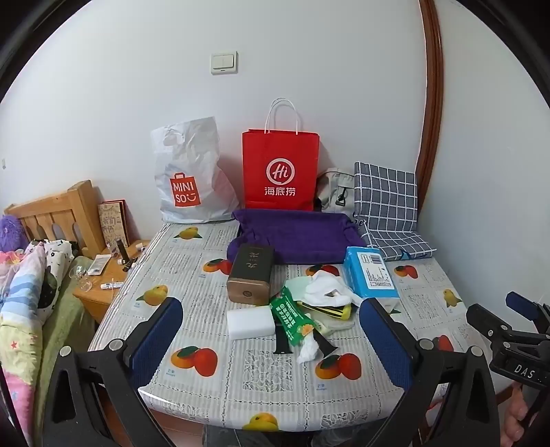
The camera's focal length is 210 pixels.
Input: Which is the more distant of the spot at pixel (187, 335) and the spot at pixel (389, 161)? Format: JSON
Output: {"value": "spot at pixel (389, 161)"}
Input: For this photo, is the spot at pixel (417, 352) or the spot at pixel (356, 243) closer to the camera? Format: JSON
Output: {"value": "spot at pixel (417, 352)"}
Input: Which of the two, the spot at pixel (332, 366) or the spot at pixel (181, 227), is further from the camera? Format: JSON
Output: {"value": "spot at pixel (181, 227)"}
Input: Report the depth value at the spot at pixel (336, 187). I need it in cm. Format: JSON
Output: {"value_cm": 66.5}
